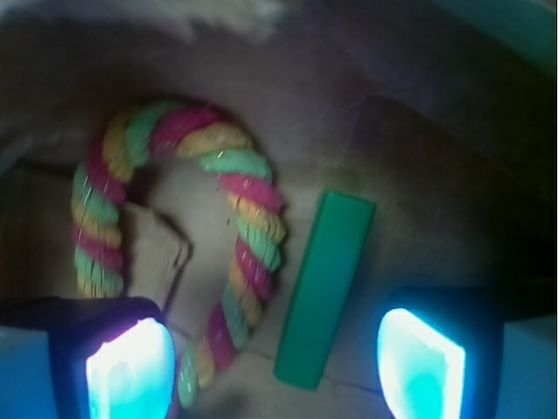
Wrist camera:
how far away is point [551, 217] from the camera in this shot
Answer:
3.7 inches.
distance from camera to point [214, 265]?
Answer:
4.7 inches.
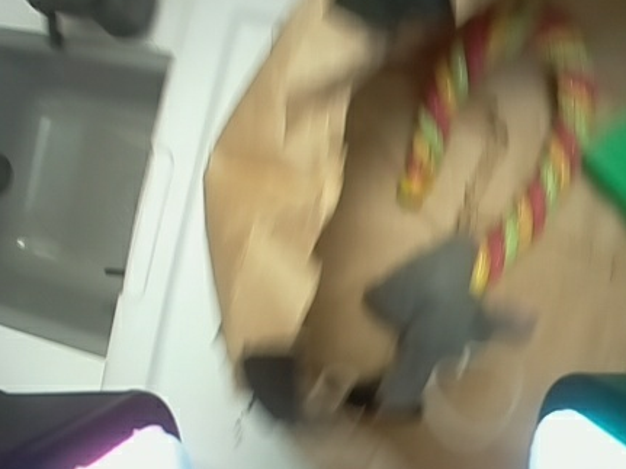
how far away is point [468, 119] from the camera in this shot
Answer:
9.4 inches.
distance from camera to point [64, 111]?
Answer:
14.3 inches.
